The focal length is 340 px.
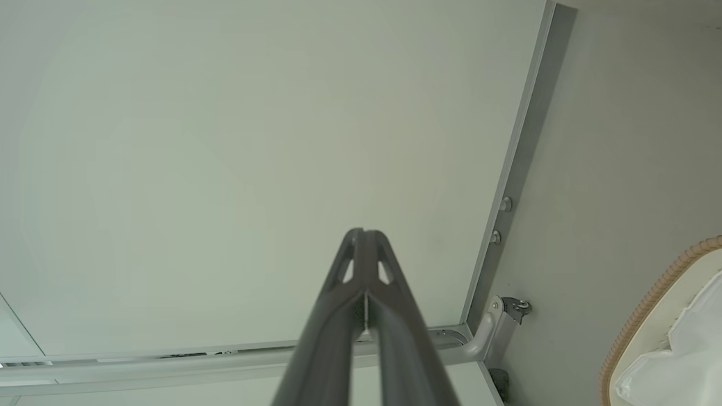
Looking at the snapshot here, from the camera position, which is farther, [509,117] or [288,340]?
[288,340]

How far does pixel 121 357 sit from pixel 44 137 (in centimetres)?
62.3

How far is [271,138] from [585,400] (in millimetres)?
739

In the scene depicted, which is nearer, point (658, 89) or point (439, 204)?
point (658, 89)

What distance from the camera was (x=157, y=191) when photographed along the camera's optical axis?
0.66 meters

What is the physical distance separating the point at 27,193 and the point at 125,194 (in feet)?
0.60

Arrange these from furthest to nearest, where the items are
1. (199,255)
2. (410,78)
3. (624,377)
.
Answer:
(199,255) → (410,78) → (624,377)

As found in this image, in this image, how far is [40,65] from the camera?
52.7cm

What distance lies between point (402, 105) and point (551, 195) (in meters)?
0.35

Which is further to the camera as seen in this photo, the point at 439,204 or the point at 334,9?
the point at 439,204

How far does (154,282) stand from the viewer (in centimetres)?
76.8

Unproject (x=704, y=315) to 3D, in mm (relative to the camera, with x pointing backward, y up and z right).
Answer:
(-325, -112, 340)

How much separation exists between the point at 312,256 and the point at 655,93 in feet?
2.21

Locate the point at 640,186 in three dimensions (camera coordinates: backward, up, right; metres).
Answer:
(-0.493, 0.024, 0.407)

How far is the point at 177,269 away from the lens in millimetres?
755

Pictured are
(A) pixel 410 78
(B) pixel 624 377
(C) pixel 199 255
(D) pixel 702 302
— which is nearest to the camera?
(D) pixel 702 302

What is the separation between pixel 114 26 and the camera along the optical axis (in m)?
0.52

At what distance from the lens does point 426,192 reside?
0.74 metres

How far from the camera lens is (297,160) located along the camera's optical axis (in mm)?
672

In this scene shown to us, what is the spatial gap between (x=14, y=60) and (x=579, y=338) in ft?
3.52

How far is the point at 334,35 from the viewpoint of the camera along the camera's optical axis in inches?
22.37

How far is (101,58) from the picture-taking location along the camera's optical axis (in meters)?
0.54

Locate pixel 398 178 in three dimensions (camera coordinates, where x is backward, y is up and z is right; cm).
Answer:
(-71.3, 5.1, 7.9)
